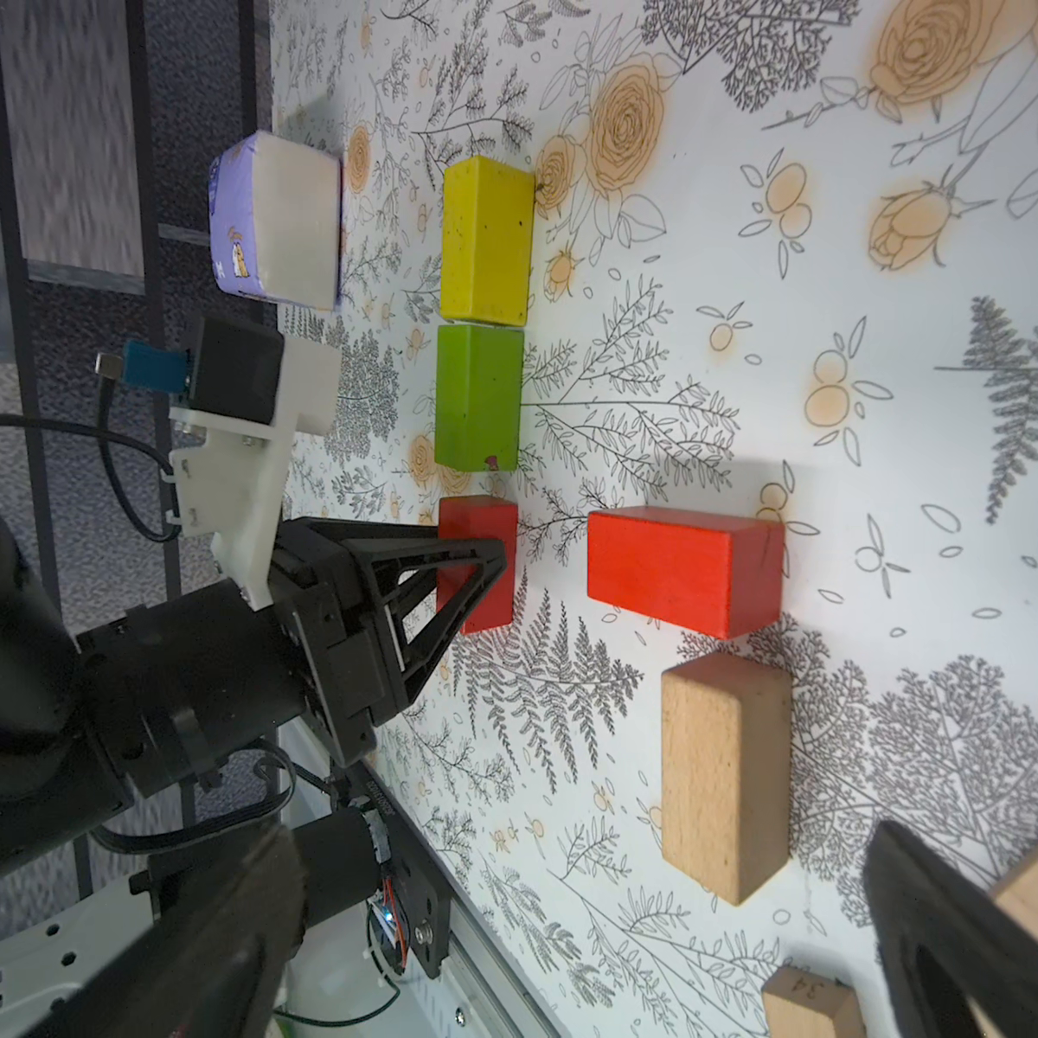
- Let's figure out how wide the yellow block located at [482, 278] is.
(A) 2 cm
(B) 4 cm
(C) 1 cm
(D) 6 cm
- B
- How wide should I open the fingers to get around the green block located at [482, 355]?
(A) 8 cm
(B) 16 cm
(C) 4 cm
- C
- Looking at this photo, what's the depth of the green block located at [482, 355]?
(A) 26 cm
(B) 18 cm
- A
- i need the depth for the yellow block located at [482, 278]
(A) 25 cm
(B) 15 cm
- A
